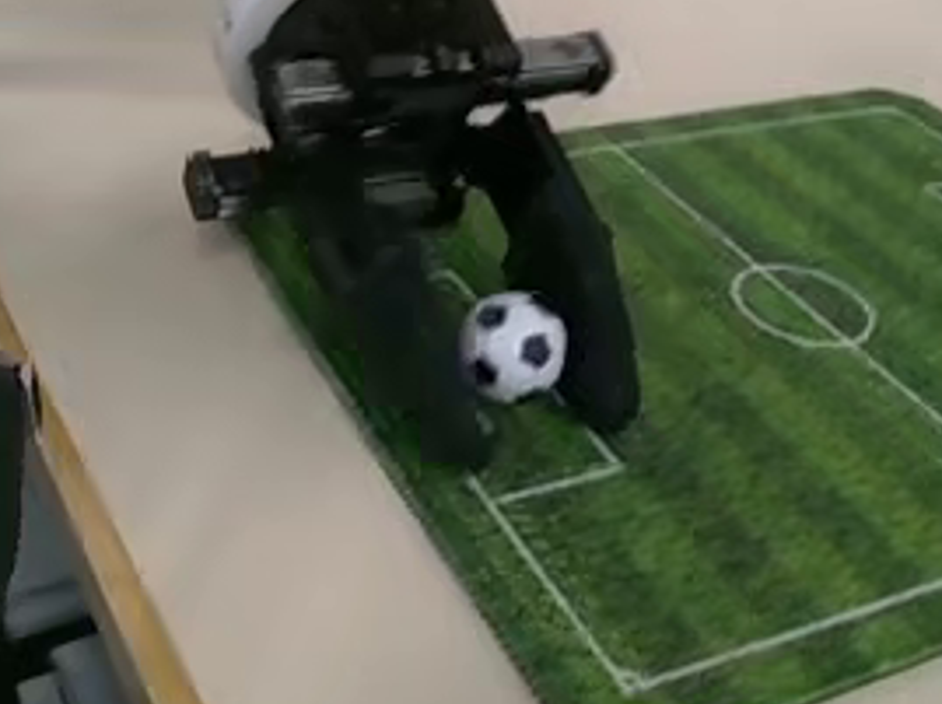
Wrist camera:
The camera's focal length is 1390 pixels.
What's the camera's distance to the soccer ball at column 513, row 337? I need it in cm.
The z-distance from the camera to the soccer ball at column 513, row 337 is 28.2 centimeters.

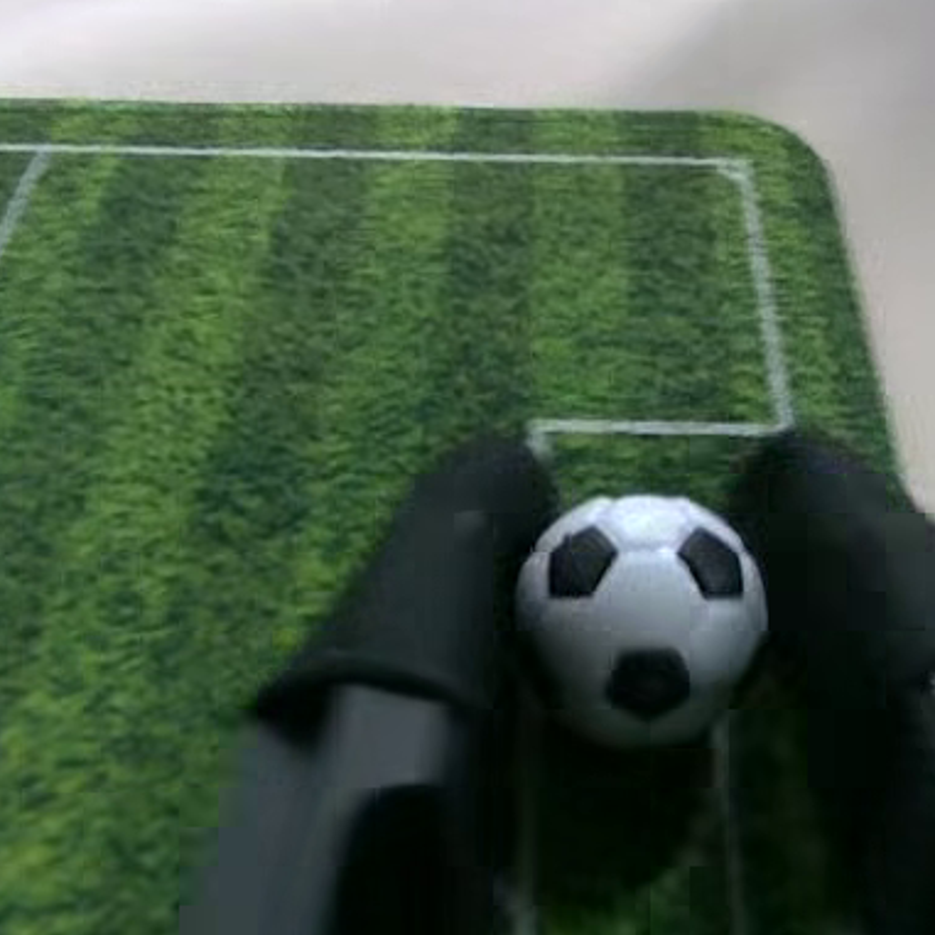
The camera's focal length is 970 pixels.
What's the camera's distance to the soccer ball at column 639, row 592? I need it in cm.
The z-distance from the camera to the soccer ball at column 639, row 592 is 7.9 centimeters.

